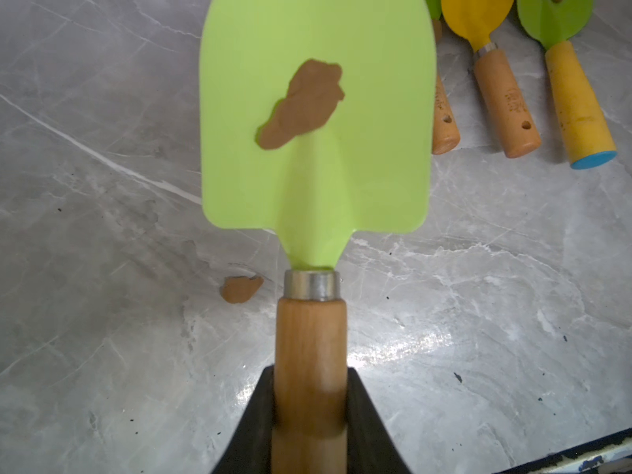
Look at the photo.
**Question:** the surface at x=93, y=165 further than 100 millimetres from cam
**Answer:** Yes.

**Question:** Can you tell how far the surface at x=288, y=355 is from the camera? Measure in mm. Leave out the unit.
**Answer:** 74

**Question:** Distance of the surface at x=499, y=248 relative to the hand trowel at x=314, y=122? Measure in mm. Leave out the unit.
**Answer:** 215

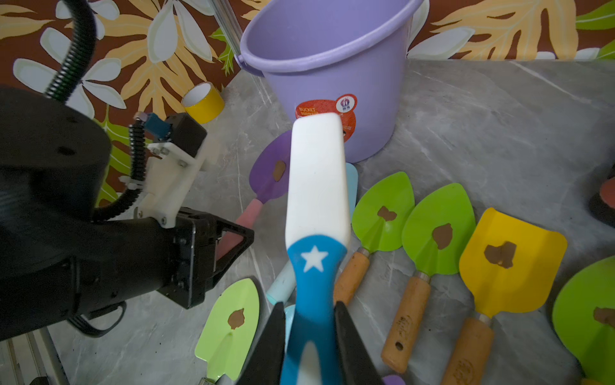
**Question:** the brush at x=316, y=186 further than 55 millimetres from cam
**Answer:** Yes.

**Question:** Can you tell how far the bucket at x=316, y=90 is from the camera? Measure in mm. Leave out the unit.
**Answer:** 223

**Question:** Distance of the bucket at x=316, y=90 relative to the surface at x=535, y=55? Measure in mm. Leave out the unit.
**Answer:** 415

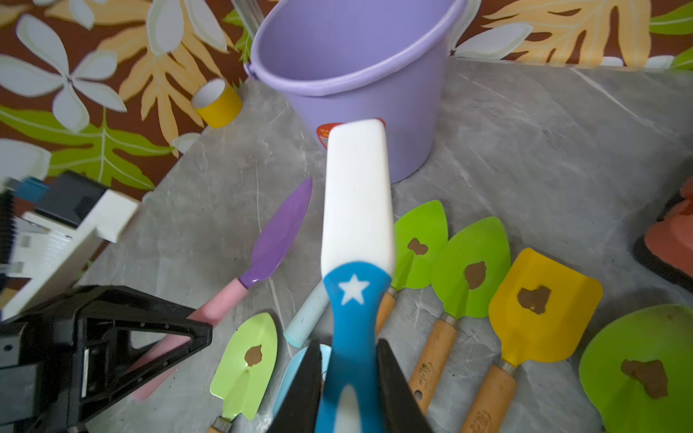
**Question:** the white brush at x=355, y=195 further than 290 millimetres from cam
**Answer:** No.

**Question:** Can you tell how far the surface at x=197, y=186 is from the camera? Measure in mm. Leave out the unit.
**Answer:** 464

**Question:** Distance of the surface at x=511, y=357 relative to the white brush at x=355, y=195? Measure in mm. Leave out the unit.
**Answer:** 213

